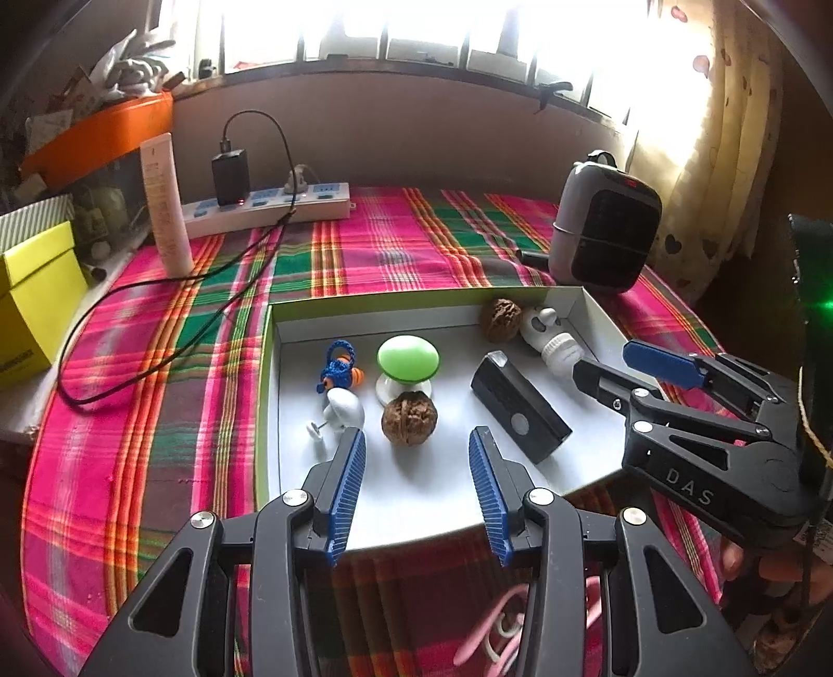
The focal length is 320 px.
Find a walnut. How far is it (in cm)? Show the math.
Location: (409, 417)
Edge pixels: (385, 436), (433, 404)
Size in pixels = √((433 − 385)² + (436 − 404)²) = 58 px
Physical size ≈ 2.9 cm
Depth = focal length × physical size / size in pixels = 320 × 2.9 / 58 = 16.0 cm
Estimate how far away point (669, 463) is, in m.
0.077
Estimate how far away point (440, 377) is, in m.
0.202
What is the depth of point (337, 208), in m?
0.342
